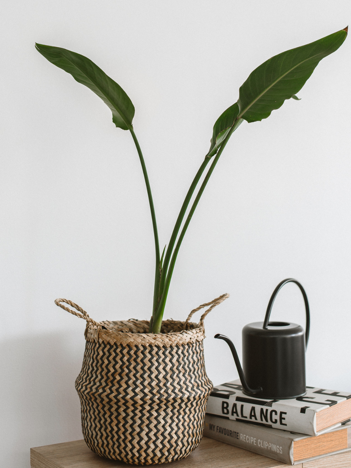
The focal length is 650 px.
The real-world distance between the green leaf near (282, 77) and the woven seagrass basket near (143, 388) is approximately 0.601 metres.
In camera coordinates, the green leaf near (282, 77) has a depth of 1.158 metres.
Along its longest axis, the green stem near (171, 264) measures 0.411 metres.
